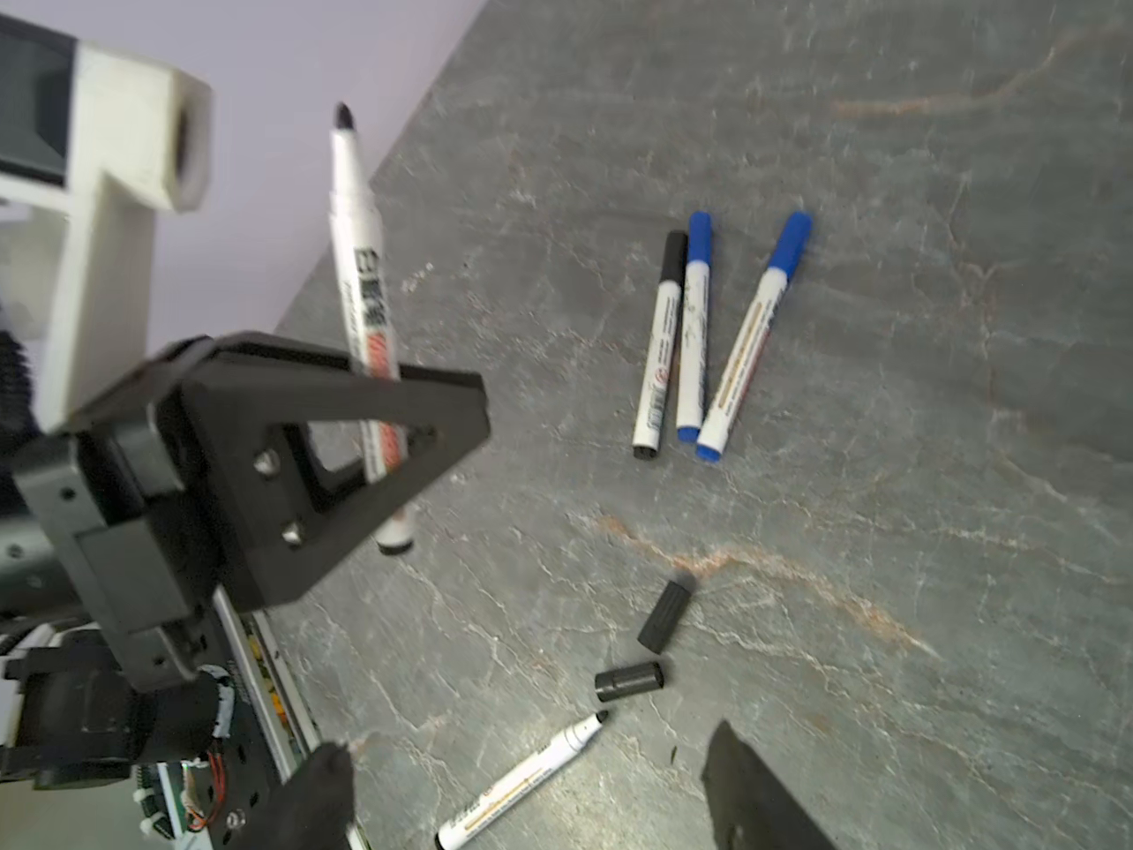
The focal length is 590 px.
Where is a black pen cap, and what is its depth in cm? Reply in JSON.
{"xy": [675, 598], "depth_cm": 30.6}
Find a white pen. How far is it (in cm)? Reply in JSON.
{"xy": [534, 771], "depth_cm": 31.7}
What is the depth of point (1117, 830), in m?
0.208
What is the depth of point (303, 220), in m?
0.615
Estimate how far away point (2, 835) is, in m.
0.609
